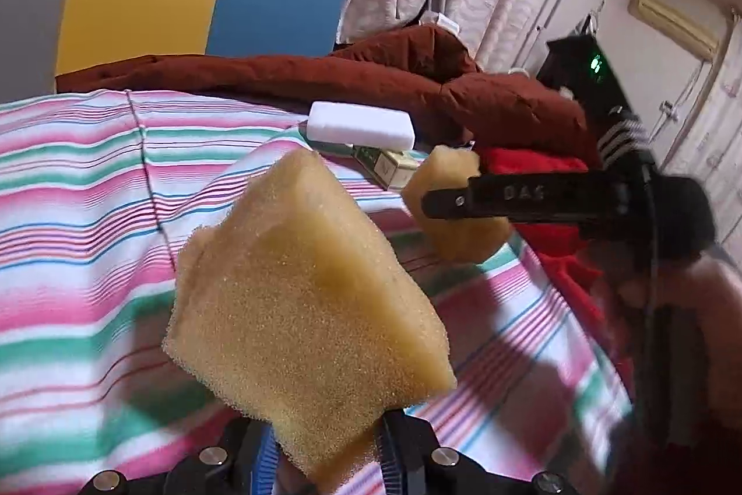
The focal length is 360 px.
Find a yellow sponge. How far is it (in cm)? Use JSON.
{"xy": [307, 316], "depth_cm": 9.3}
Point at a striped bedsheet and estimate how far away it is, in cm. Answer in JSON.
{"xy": [33, 246], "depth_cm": 13.5}
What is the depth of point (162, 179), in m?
0.199
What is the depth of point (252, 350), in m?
0.094
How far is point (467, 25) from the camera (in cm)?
101.9
